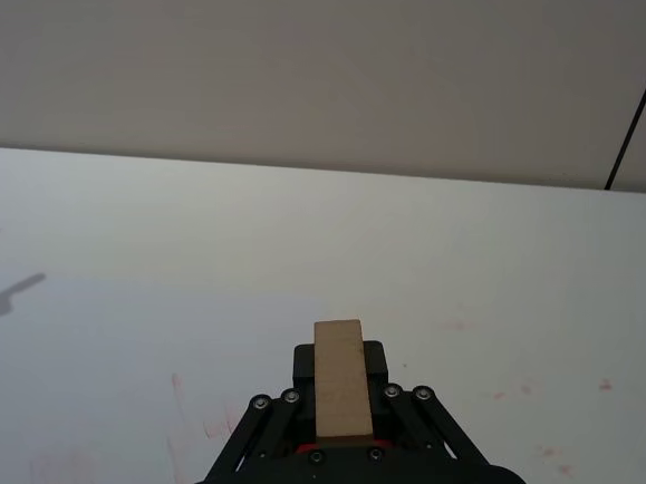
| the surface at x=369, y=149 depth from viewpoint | 423 mm. |
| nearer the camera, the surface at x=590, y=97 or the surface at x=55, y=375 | The surface at x=55, y=375. |
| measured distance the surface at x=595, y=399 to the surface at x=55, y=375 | 307 mm. |
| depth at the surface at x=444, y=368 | 256 mm. |
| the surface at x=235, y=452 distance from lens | 120 mm. |
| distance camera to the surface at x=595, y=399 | 239 mm. |
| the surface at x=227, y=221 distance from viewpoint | 363 mm. |
